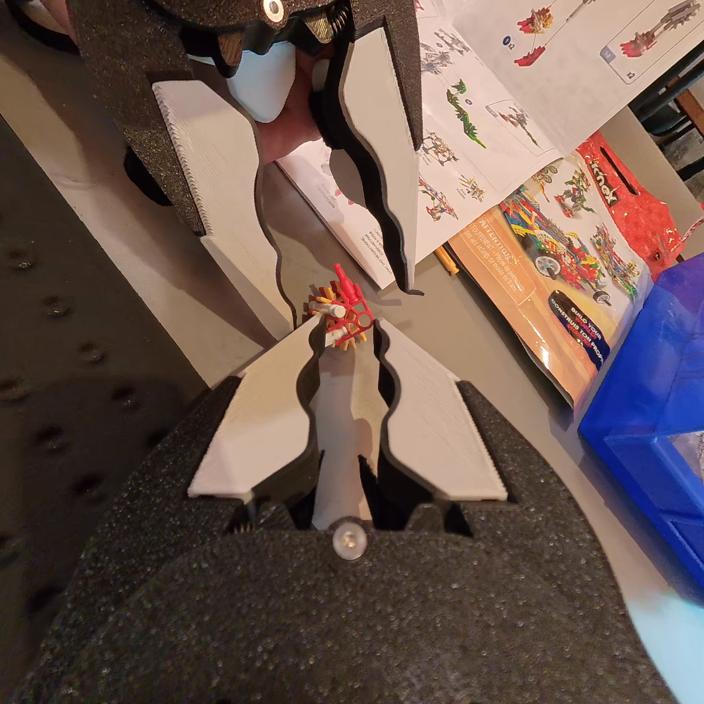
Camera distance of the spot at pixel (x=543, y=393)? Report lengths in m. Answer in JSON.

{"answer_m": 0.221}

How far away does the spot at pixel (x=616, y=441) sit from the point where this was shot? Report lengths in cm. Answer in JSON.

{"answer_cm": 18.5}

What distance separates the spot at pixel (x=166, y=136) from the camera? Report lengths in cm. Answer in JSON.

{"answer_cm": 8.8}

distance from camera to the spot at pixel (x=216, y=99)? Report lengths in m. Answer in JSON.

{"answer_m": 0.090}

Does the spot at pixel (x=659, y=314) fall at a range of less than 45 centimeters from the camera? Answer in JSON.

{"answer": true}

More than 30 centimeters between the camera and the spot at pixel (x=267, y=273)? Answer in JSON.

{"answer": false}

